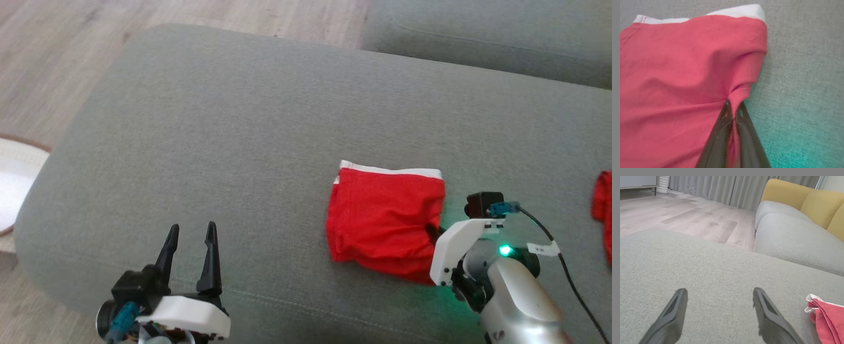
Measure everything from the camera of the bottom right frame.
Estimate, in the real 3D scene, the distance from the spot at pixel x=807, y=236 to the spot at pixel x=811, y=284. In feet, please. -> Looks like 2.1 ft.
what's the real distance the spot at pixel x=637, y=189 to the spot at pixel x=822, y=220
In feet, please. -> Around 9.4 ft.
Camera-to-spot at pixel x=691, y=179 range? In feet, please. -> Roughly 12.1 ft from the viewpoint.
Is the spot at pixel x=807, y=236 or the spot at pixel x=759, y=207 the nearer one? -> The spot at pixel x=807, y=236 is closer.
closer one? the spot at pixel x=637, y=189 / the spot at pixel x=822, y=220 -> The spot at pixel x=822, y=220 is the nearer one.
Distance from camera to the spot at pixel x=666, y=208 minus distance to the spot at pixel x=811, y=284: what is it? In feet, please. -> Something like 6.2 ft.
